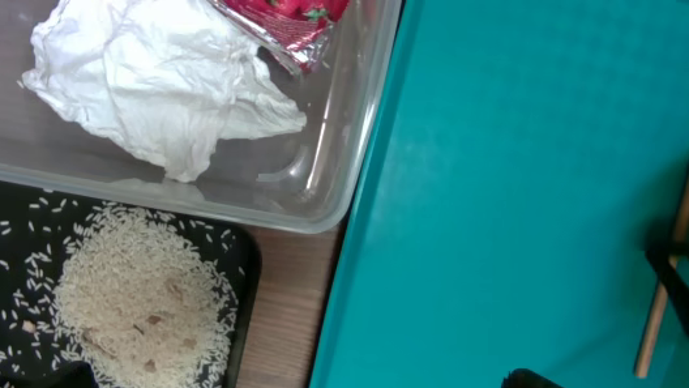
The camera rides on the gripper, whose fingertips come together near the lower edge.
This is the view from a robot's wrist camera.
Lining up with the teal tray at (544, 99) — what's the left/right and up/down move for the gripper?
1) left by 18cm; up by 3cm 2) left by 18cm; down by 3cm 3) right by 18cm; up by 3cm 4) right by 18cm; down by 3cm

3

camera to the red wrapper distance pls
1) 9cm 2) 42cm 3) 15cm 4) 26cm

4

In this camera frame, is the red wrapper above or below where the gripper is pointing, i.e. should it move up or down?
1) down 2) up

2

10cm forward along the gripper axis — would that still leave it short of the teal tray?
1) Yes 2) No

1

